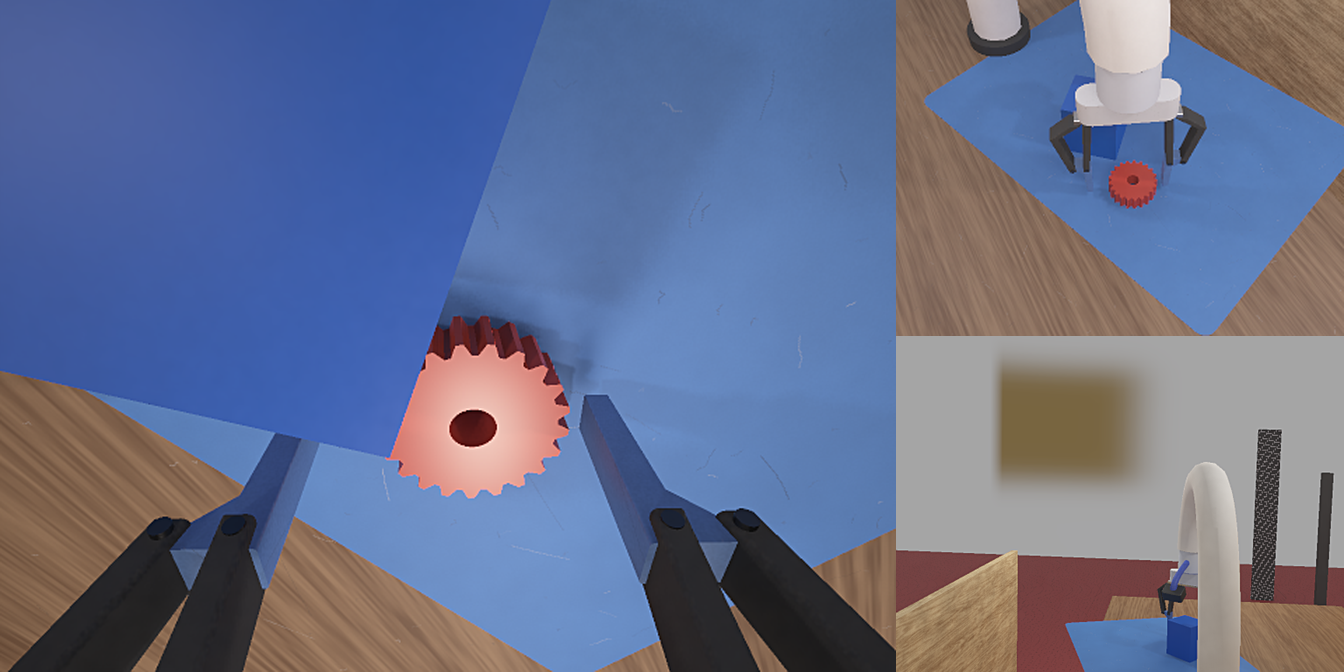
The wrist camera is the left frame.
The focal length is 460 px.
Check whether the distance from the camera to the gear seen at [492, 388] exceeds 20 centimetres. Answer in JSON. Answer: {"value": false}
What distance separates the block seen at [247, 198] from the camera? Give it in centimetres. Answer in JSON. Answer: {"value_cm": 4.6}
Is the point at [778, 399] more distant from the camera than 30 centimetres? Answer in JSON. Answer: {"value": false}
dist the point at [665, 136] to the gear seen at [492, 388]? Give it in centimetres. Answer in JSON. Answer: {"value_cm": 7.7}
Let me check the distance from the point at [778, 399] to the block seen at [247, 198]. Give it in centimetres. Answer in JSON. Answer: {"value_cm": 17.2}
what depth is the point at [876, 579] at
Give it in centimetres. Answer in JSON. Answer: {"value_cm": 20.0}
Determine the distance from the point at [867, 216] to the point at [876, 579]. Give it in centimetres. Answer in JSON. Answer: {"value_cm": 17.5}
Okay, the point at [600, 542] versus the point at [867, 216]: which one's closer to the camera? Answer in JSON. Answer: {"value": "point at [867, 216]"}
